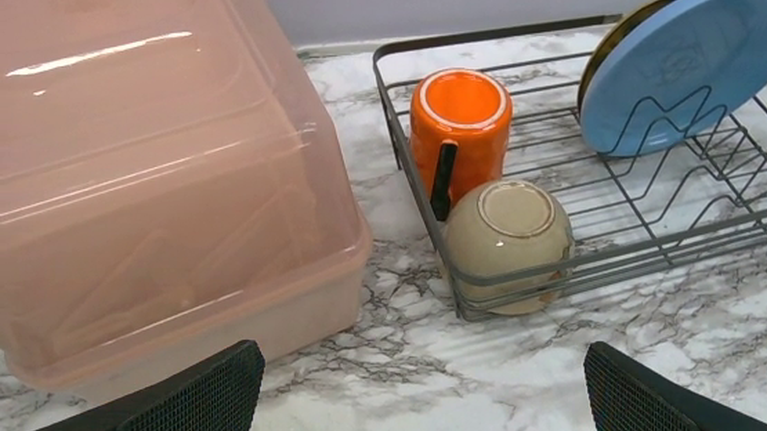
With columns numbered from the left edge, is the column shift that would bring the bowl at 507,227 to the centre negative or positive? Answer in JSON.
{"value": "negative"}
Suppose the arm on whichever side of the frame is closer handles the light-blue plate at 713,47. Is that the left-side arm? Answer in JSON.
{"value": "no"}
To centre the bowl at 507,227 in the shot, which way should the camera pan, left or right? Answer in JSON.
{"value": "right"}
